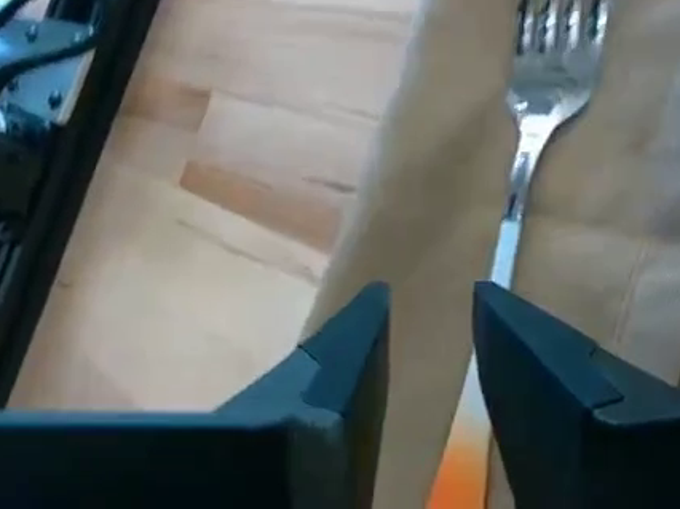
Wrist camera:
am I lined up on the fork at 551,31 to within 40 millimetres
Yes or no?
No.
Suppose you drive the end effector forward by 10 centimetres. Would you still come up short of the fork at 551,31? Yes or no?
No.
